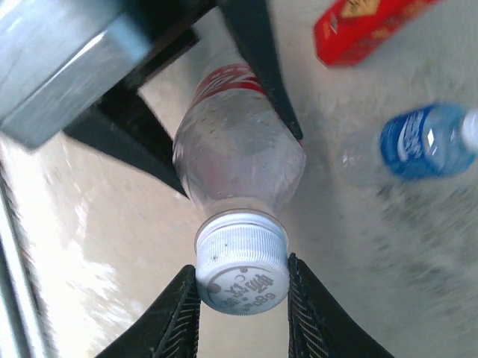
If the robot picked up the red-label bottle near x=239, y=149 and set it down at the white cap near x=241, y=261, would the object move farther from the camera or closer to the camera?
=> closer
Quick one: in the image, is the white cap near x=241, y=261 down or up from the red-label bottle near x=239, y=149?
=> down
